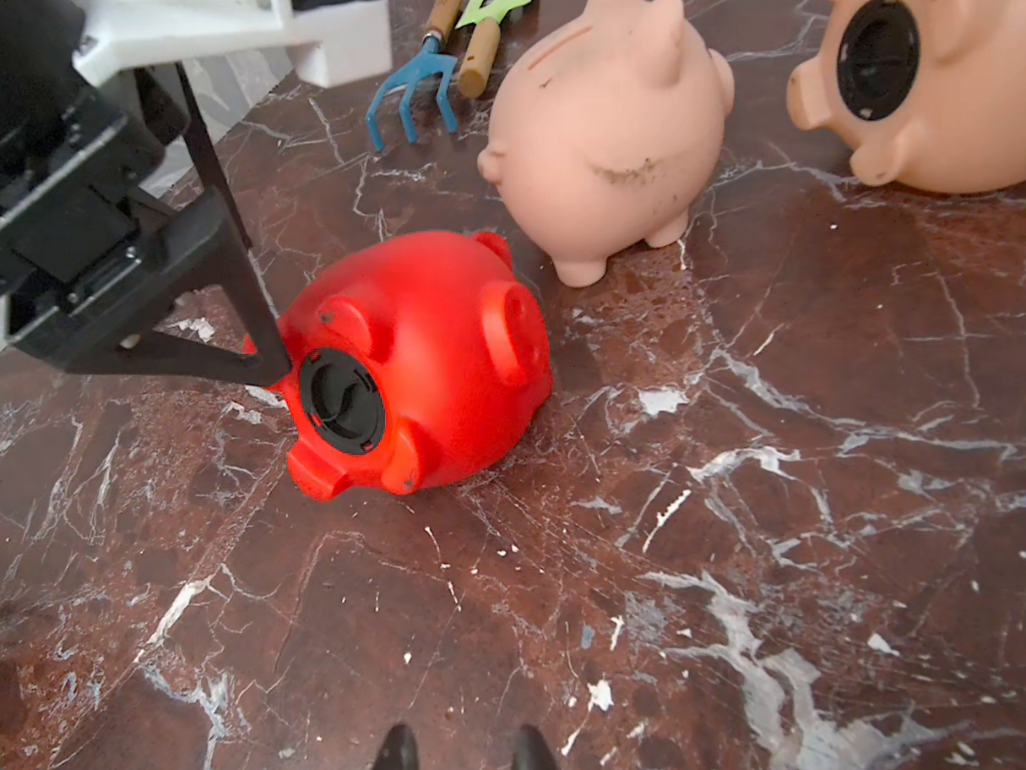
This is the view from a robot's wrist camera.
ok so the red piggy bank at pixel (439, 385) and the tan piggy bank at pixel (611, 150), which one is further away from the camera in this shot tan piggy bank
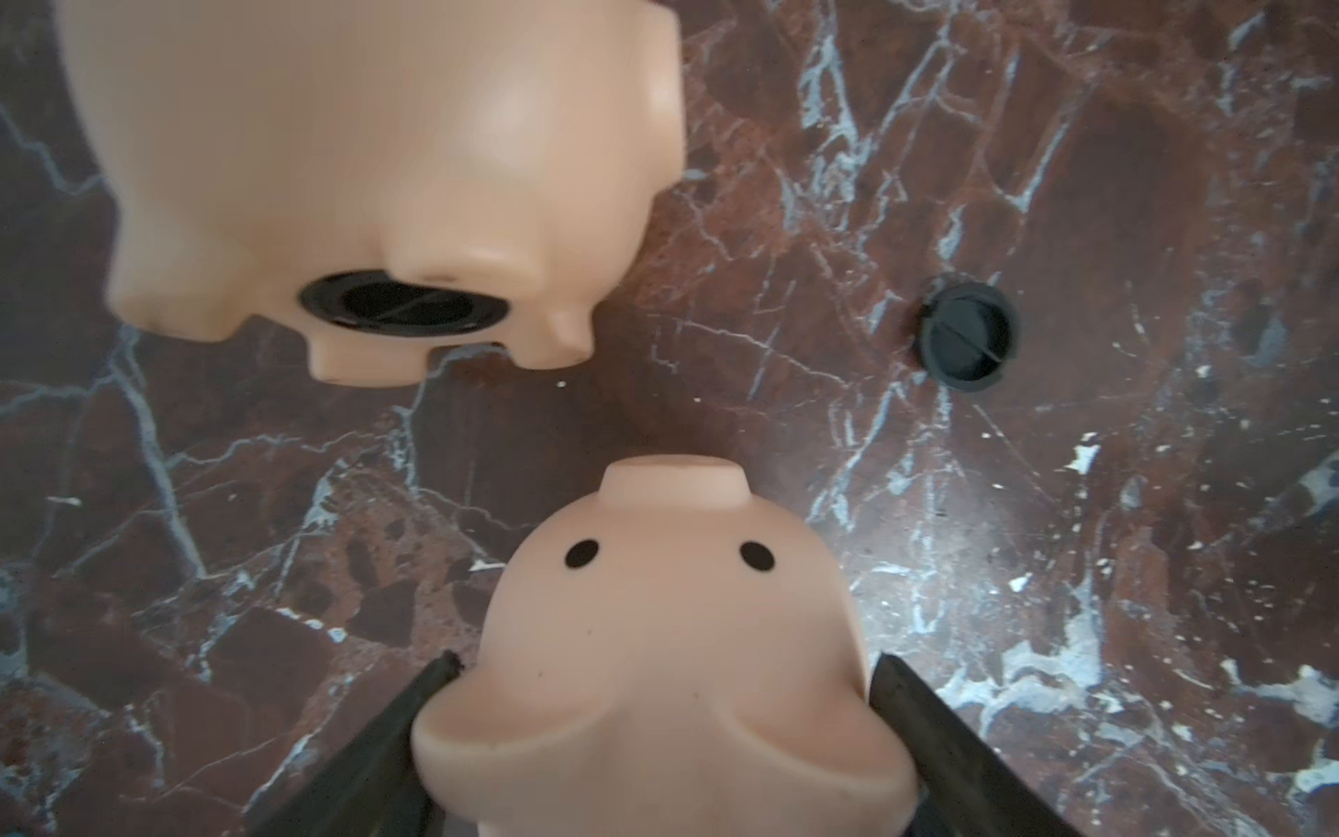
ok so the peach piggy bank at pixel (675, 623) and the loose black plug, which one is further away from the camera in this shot loose black plug
